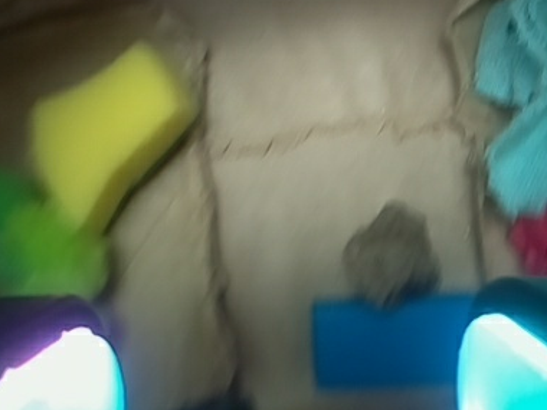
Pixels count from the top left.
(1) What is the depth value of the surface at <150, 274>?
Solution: 18.3 centimetres.
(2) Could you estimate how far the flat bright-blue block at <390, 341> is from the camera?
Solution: 17.5 centimetres.
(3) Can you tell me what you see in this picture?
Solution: I see a creased brown surface with a yellow sponge-like block, a blurry bright-green object, a crumpled grey-brown lump, a blue rectangle, and teal and red items at the right edge, with two glowing gripper tips in the lower corners.
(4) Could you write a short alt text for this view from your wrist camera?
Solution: Colorful objects lie scattered on a creased brown surface that looks like cardboard or paper.
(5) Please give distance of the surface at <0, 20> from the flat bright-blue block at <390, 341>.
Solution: 19.3 centimetres.
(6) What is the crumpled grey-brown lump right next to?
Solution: A blue rectangular object
